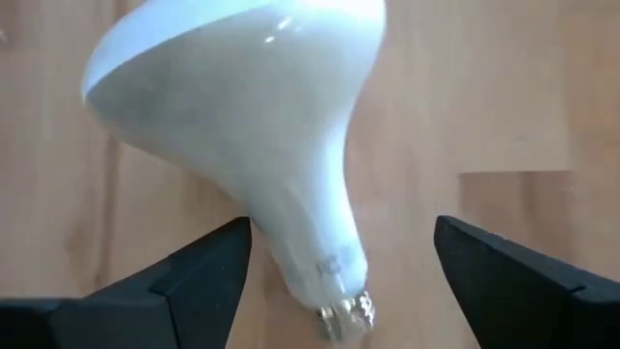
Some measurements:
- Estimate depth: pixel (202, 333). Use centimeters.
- Close to 7.2 centimeters.
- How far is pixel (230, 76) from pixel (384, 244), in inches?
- Looks like 3.6 inches.
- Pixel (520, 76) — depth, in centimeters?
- That's 13.0 centimeters.
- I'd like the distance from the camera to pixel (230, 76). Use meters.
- Its depth is about 0.077 meters.
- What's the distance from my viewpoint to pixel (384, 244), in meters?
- Roughly 0.133 meters.
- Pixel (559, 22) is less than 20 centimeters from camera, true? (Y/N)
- Y
